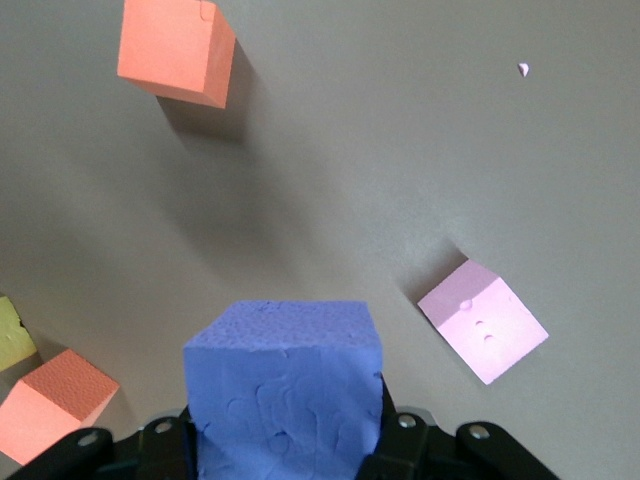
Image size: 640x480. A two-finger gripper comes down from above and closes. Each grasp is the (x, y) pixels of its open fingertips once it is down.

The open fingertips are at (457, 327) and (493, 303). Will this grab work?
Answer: No

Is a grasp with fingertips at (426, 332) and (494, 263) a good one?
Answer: Yes

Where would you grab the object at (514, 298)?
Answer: [[438, 348], [517, 284]]

